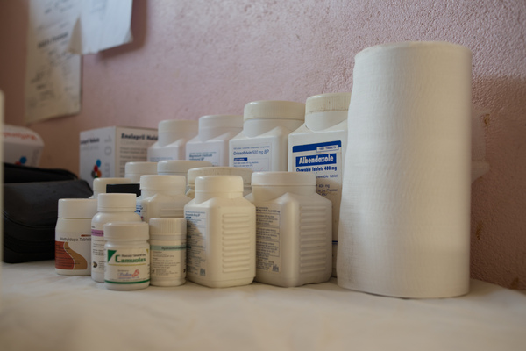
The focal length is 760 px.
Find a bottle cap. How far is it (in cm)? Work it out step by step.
Location: (220, 172)
Edges: (188, 174), (252, 173)
Size in pixels = √((252 - 188)² + (174 - 173)²) = 64 px
Actual size ≈ 6.8 cm
Depth = focal length × actual size / size in pixels = 760 × 6.8 / 64 = 80.8 cm
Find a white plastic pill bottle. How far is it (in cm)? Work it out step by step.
Location: (323, 149)
Edges: (320, 95), (334, 275)
Size in pixels = √((334 - 320)² + (275 - 95)²) = 181 px
Actual size ≈ 19.7 cm
Depth = focal length × actual size / size in pixels = 760 × 19.7 / 181 = 82.7 cm
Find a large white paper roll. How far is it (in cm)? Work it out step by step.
Location: (408, 172)
Edges: (401, 297), (415, 42)
Size in pixels = √((415 - 401)² + (297 - 42)²) = 255 px
Actual size ≈ 24.6 cm
Depth = focal length × actual size / size in pixels = 760 × 24.6 / 255 = 73.3 cm
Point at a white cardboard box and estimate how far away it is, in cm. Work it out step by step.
Location: (112, 150)
Edges: (80, 163), (156, 132)
Size in pixels = √((156 - 80)² + (163 - 132)²) = 82 px
Actual size ≈ 12.2 cm
Depth = focal length × actual size / size in pixels = 760 × 12.2 / 82 = 113.1 cm
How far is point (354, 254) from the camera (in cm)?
76.0
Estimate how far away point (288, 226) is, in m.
0.76
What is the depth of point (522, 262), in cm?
79.4
